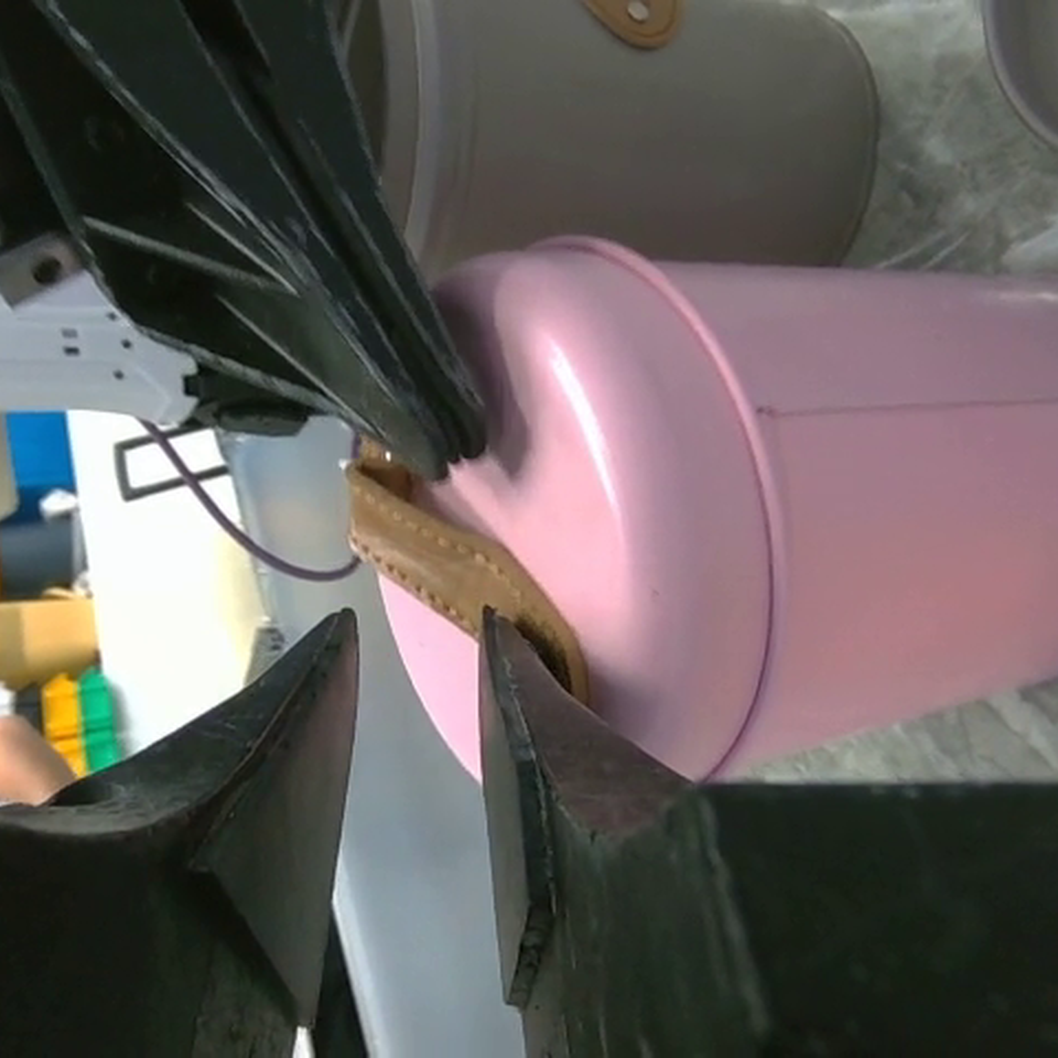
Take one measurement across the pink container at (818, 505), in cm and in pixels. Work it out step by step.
Actual span ~ 8.6 cm
Opposite edges: (761, 758), (800, 270)
Span in the image = sqrt((800 - 761)**2 + (758 - 270)**2) = 490 px
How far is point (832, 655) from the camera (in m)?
0.134
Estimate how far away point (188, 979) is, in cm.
6.3
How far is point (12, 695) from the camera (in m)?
2.362
